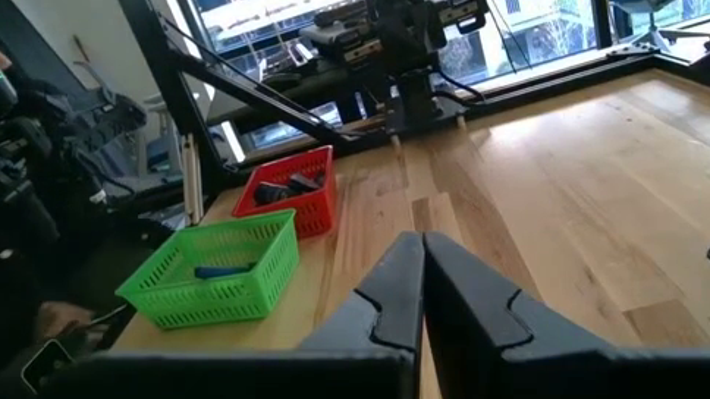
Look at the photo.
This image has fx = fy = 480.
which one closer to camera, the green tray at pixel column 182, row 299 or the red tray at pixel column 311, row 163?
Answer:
the green tray
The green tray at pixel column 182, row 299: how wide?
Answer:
171 millimeters
